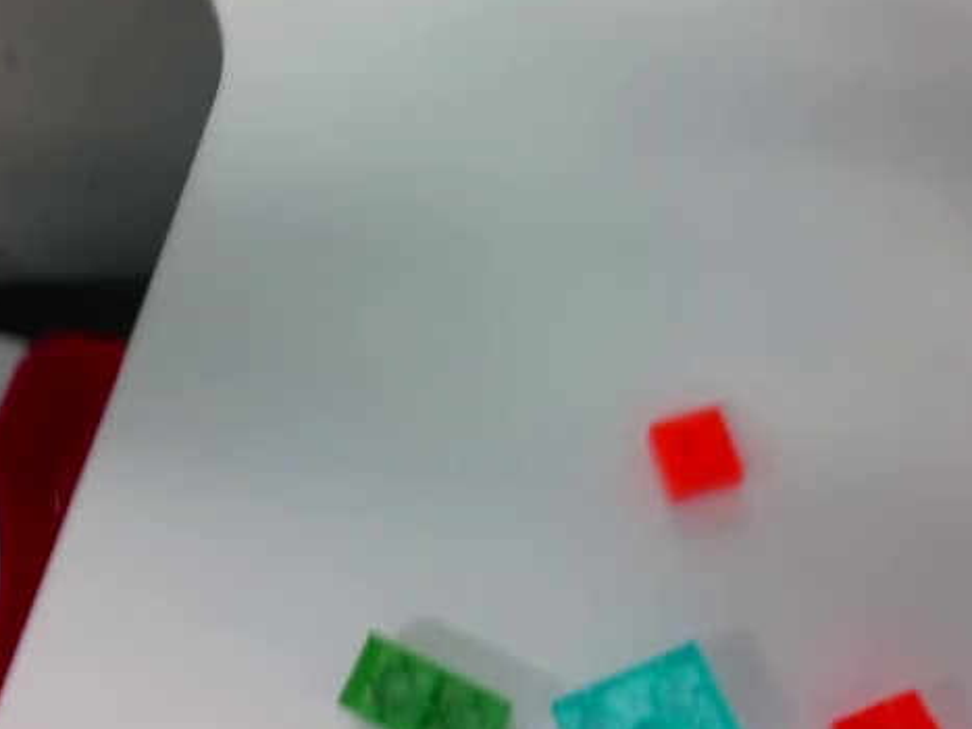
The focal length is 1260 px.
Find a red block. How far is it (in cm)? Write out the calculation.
Location: (689, 444)
Endpoints: (683, 415), (708, 490)
Size in the image = √((708 - 683)² + (490 - 415)²) = 79 px
Actual size ≈ 1.6 cm
Distance = focal length · actual size / size in the image = 1260 · 1.6 / 79 = 25.5 cm
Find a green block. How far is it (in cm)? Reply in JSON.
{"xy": [398, 690], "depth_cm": 25.3}
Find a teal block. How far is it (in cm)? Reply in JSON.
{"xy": [654, 727], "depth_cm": 24.3}
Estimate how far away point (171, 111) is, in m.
0.88
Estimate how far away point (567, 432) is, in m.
0.28
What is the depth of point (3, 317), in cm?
111.2
